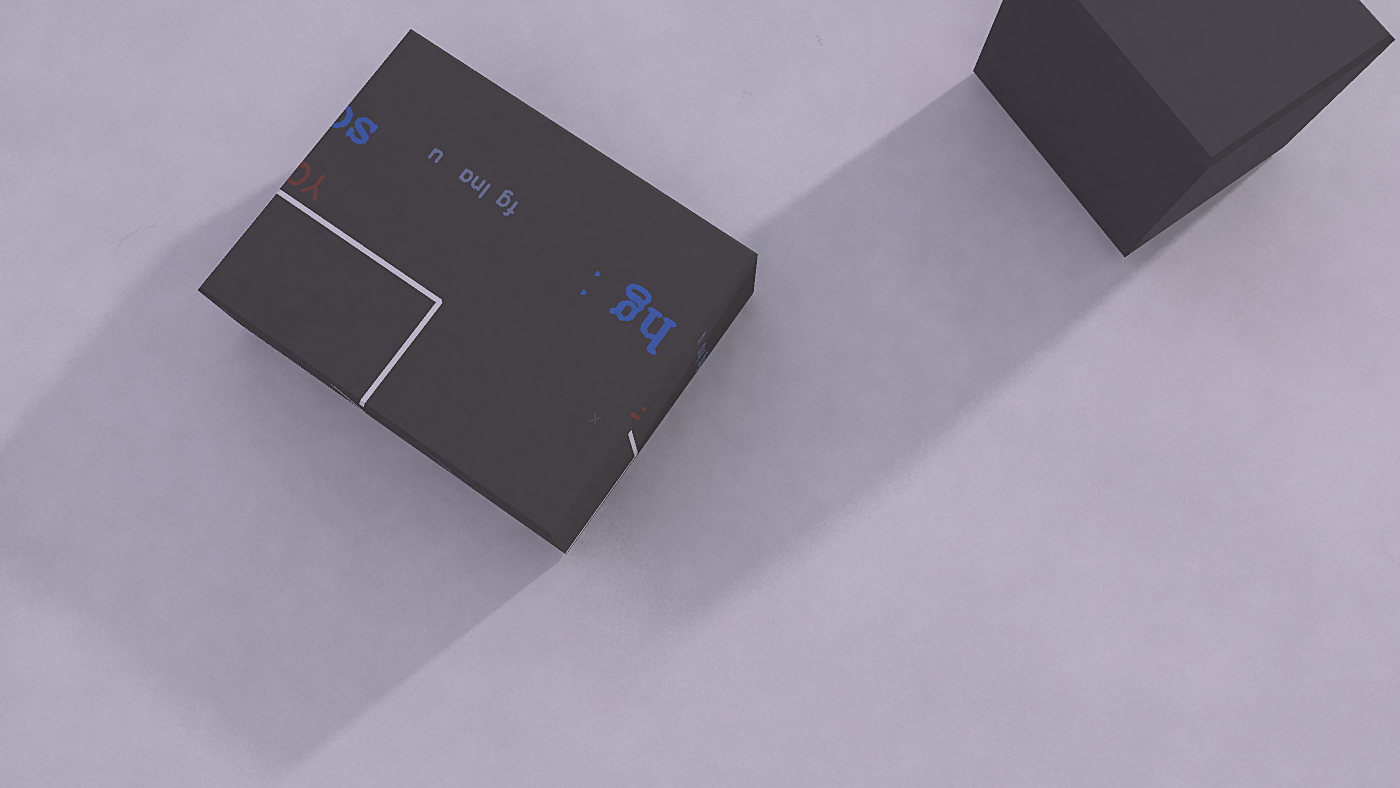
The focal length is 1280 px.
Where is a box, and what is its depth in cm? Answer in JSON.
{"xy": [486, 287], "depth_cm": 25.6}
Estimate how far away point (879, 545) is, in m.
0.270
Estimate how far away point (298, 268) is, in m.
0.257
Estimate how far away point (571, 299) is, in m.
0.255
